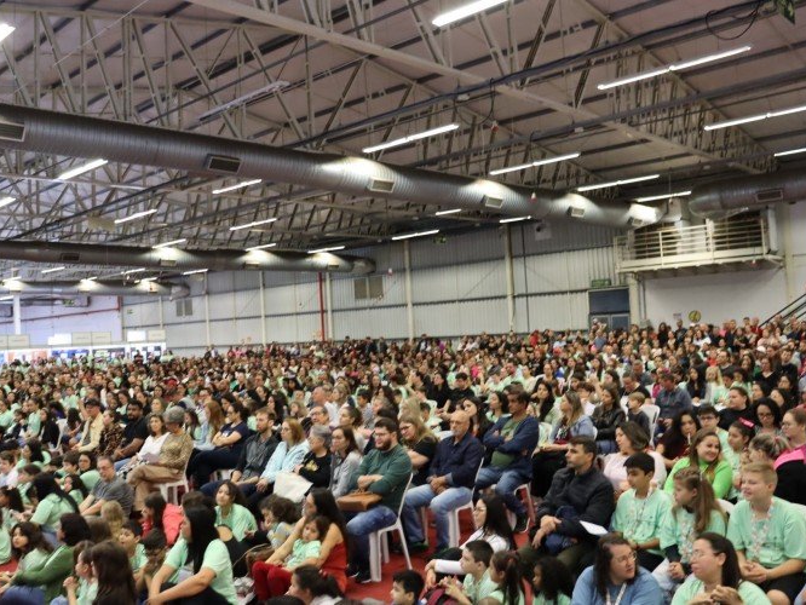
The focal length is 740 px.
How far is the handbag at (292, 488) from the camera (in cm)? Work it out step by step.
Edge pixels: (275, 479), (308, 491)
True size ≈ 30.2 cm
Size in pixels = √((308 − 275)² + (491 − 479)²) = 35 px
Depth = focal length × true size ÷ size in pixels = 740 × 30.2 ÷ 35 = 638.5 cm
